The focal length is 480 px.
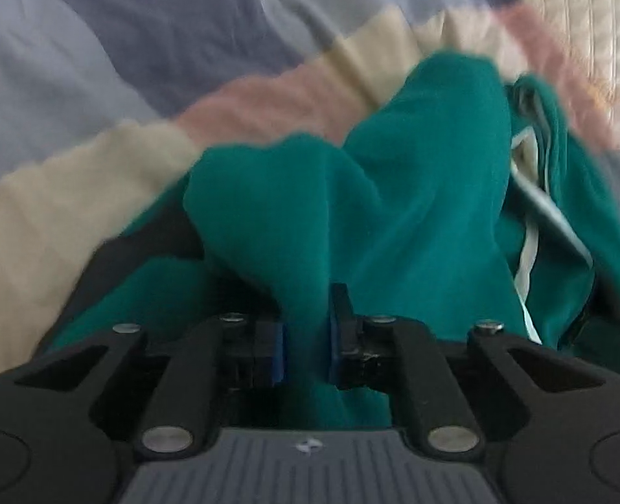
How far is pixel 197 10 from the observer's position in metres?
0.31

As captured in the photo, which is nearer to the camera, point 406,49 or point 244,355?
point 244,355

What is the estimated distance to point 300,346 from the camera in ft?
0.42

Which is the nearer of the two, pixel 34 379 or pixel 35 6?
pixel 34 379

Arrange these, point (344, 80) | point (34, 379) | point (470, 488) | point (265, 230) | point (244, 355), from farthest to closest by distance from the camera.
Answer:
1. point (344, 80)
2. point (265, 230)
3. point (244, 355)
4. point (34, 379)
5. point (470, 488)

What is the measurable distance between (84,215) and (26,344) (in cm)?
6.0

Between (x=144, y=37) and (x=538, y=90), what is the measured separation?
1.036ft

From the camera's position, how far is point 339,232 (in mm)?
165

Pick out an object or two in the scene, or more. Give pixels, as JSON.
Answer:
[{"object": "hoodie", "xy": [410, 178]}]

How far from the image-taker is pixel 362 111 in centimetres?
38.3

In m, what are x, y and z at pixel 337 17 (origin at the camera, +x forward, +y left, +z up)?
(0.405, -0.025, 0.212)

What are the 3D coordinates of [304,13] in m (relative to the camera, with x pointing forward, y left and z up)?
(0.397, 0.005, 0.212)

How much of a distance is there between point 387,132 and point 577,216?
25.9cm

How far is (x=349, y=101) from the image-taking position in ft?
1.25

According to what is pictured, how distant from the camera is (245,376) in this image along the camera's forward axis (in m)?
0.10

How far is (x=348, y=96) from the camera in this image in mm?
385

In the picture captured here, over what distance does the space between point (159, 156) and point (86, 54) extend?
74mm

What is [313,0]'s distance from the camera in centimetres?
40.8
